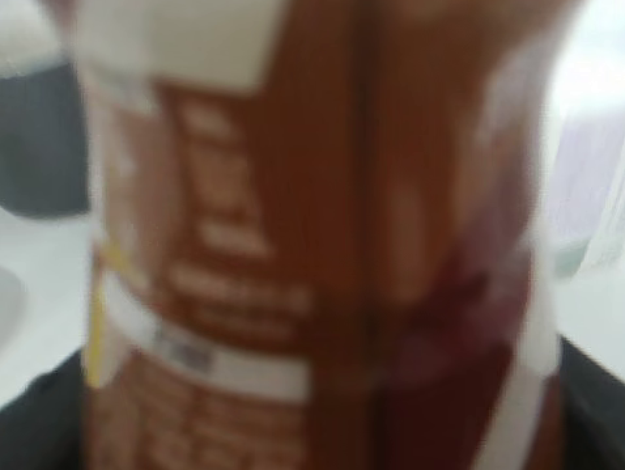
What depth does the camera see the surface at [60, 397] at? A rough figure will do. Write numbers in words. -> nine centimetres
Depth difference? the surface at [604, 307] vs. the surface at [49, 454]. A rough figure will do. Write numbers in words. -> twenty-three centimetres
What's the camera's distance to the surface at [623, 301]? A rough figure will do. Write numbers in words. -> thirty-one centimetres
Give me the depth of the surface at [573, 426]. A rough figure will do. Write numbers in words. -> eight centimetres
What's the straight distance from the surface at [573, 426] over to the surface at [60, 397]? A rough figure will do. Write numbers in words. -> six centimetres
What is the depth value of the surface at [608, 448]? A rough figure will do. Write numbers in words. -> seven centimetres
